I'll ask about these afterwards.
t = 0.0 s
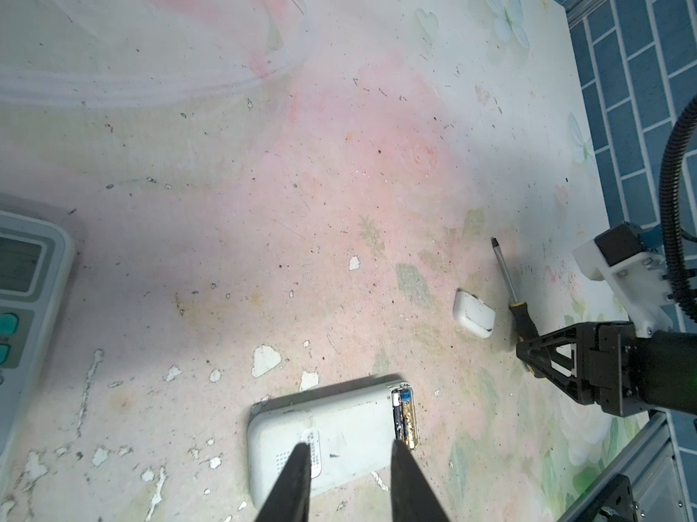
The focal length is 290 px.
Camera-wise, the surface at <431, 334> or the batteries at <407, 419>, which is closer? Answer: It's the batteries at <407, 419>.
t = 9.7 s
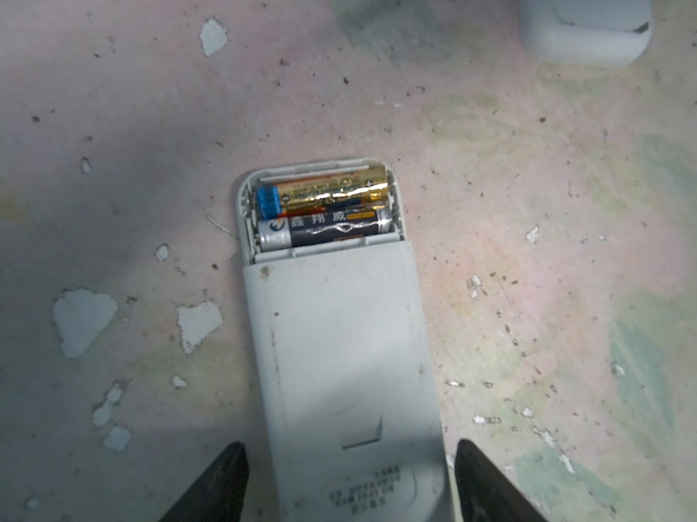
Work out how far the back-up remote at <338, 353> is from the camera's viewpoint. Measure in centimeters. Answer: Its depth is about 8.7 cm.
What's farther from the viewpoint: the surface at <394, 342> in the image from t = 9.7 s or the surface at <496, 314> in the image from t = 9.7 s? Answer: Probably the surface at <496, 314> in the image from t = 9.7 s.
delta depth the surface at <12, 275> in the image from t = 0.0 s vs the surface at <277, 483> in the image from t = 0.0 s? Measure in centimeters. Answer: Estimated 6.4 cm.
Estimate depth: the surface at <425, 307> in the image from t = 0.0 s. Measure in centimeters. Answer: It's roughly 27.8 cm from the lens.
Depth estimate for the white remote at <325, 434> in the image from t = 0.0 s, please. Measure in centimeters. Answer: 19.2 cm.
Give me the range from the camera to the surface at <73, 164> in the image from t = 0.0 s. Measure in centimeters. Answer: It's about 16.9 cm away.
